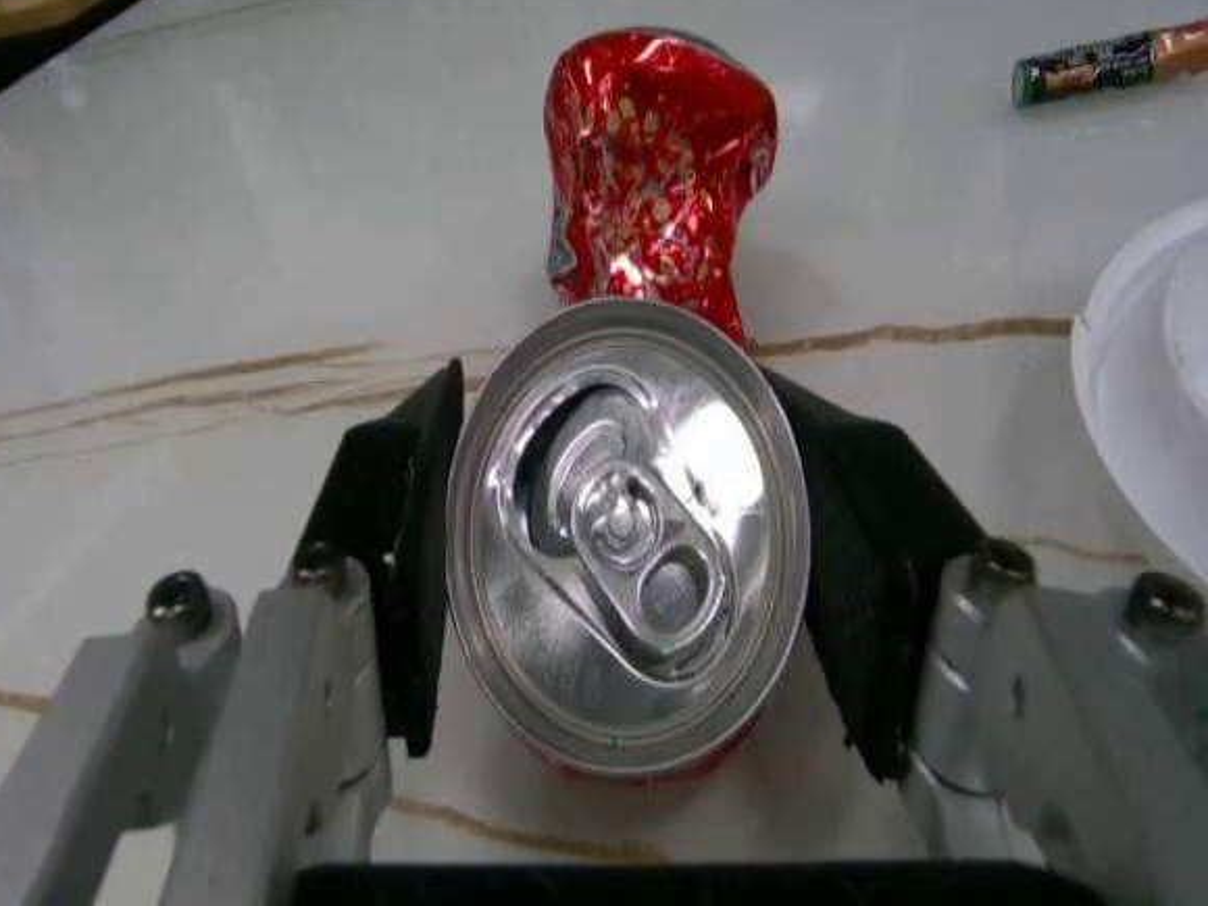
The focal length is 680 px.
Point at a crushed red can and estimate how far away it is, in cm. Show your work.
Position in the image: (659, 123)
Opposite edges: (551, 159), (752, 195)
Size in pixels = √((752 − 551)² + (195 − 159)²) = 204 px
Real size ≈ 4.3 cm
Depth = focal length × real size / size in pixels = 680 × 4.3 / 204 = 14.3 cm
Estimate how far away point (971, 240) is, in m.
0.16
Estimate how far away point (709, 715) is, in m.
0.09
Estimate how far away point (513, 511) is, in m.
0.10
